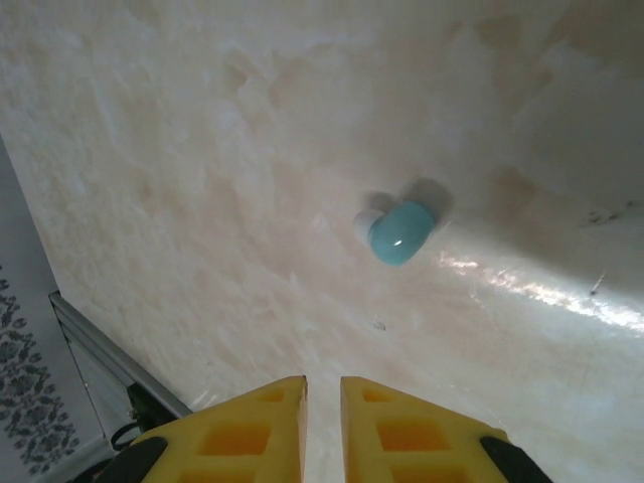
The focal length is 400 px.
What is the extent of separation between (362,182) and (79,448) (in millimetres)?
725

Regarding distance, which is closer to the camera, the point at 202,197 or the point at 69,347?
the point at 202,197

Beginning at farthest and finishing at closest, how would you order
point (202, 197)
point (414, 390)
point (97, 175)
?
point (97, 175) → point (202, 197) → point (414, 390)

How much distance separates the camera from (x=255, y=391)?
8.1cm

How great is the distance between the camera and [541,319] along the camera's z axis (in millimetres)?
110

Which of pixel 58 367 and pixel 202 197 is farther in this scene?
pixel 58 367

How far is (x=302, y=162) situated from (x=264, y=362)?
0.123 metres

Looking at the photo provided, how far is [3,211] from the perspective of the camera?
0.462 meters

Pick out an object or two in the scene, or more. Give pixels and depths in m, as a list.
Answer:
- loose earbud (399, 231): 0.115 m

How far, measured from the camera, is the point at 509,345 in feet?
0.391

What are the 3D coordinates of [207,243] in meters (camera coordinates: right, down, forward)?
(-0.061, -0.001, 0.210)

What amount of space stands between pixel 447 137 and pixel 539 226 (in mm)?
34

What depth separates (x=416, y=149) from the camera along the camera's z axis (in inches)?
4.53

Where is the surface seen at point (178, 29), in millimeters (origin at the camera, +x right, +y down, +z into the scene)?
(-59, -89, 162)

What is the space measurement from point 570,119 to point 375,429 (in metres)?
0.079

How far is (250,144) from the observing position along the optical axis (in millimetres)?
160

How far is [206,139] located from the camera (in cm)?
17.7

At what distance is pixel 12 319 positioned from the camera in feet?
1.646
